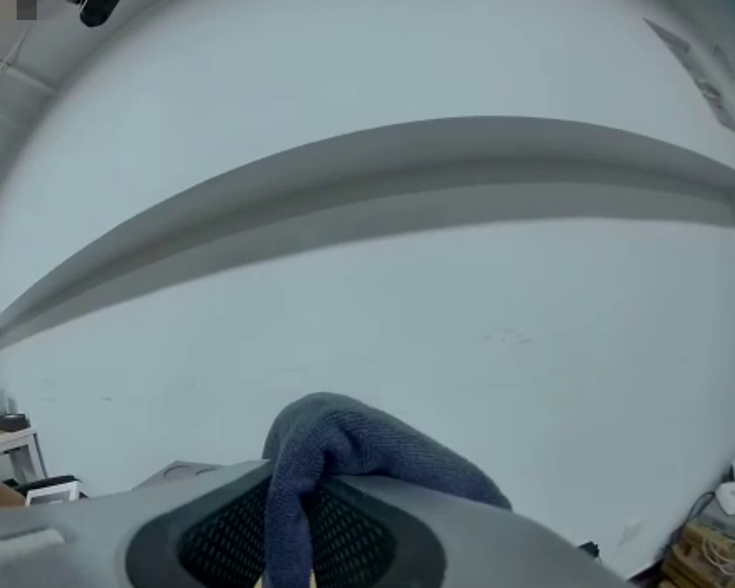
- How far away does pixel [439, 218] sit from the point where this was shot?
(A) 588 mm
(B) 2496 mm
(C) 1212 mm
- A
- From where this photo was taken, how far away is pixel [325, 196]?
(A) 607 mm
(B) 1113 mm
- A
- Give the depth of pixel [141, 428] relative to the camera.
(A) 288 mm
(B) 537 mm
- B
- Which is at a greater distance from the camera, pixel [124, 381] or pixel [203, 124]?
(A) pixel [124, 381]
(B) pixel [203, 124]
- A
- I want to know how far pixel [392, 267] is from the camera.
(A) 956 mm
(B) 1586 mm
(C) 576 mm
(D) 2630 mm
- C
